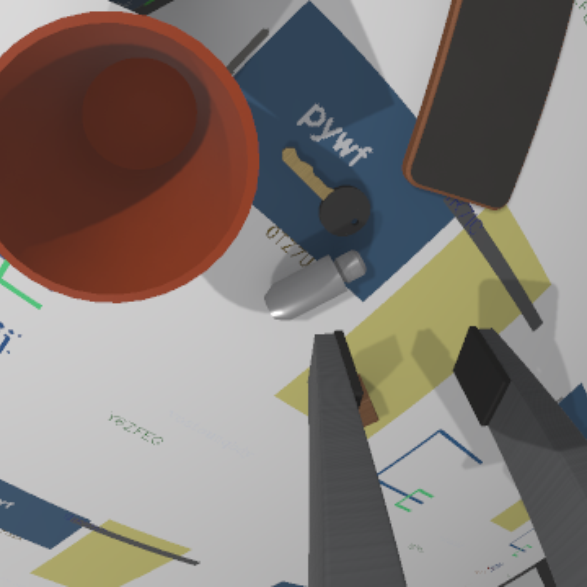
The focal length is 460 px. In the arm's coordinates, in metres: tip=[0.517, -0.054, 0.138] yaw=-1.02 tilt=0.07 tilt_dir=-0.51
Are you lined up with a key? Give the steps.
Key: pixel (333, 201)
Going straight down, the gripper lands at: (304, 195)
Offset right in the image ≈ 0.014 m
Offset up in the image ≈ -0.002 m
Image right, in the arm's axes = (cos(yaw), sin(yaw)) = (cos(-1.02), sin(-1.02)) = (0.523, -0.852)
Image up, in the arm's axes = (-sin(yaw), cos(yaw)) = (0.852, 0.523)
Move = offset right × image right + offset up × image up = 0.014 × (0.523, -0.852) + (-0.002) × (0.852, 0.523) = (0.006, -0.013) m
Target = tip + move = (0.517, -0.054) + (0.006, -0.013) = (0.523, -0.067) m
Length of the move = √(0.006² + (-0.013)²) = 0.014 m
Lined up (within 0.02 m)? 0.014 < 0.02, so yes
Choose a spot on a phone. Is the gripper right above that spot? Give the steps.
Phone: pixel (486, 98)
Going straight down, the gripper lands at: (304, 195)
Offset right in the image ≈ 0.090 m
Offset up in the image ≈ 0.059 m
Image right, in the arm's axes = (cos(yaw), sin(yaw)) = (cos(-1.02), sin(-1.02)) = (0.523, -0.852)
Image up, in the arm's axes = (-sin(yaw), cos(yaw)) = (0.852, 0.523)
Move = offset right × image right + offset up × image up = 0.090 × (0.523, -0.852) + 0.059 × (0.852, 0.523) = (0.097, -0.046) m
Target = tip + move = (0.517, -0.054) + (0.097, -0.046) = (0.614, -0.100) m
Length of the move = √(0.097² + (-0.046)²) = 0.107 m
Lined up (within 0.02 m)? 0.107 ≥ 0.02, so no
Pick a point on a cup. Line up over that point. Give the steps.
Cup: pixel (110, 157)
Going straight down, the gripper lands at: (304, 195)
Offset right in the image ≈ -0.091 m
Offset up in the image ≈ 0.023 m
Image right, in the arm's axes = (cos(yaw), sin(yaw)) = (cos(-1.02), sin(-1.02)) = (0.523, -0.852)
Image up, in the arm's axes = (-sin(yaw), cos(yaw)) = (0.852, 0.523)
Move = offset right × image right + offset up × image up = -0.091 × (0.523, -0.852) + 0.023 × (0.852, 0.523) = (-0.028, 0.090) m
Target = tip + move = (0.517, -0.054) + (-0.028, 0.090) = (0.489, 0.036) m
Length of the move = √((-0.028)² + 0.090²) = 0.094 m
Lined up before moving (within 0.02 m)? 0.094 ≥ 0.02, so no
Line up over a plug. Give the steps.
Plug: pixel (313, 286)
Going straight down, the gripper lands at: (304, 195)
Offset right in the image ≈ 0.004 m
Offset up in the image ≈ -0.040 m
Image right, in the arm's axes = (cos(yaw), sin(yaw)) = (cos(-1.02), sin(-1.02)) = (0.523, -0.852)
Image up, in the arm's axes = (-sin(yaw), cos(yaw)) = (0.852, 0.523)
Move = offset right × image right + offset up × image up = 0.004 × (0.523, -0.852) + (-0.040) × (0.852, 0.523) = (-0.032, -0.024) m
Target = tip + move = (0.517, -0.054) + (-0.032, -0.024) = (0.485, -0.078) m
Length of the move = √((-0.032)² + (-0.024)²) = 0.040 m
Lined up before moving (within 0.02 m)? 0.040 ≥ 0.02, so no
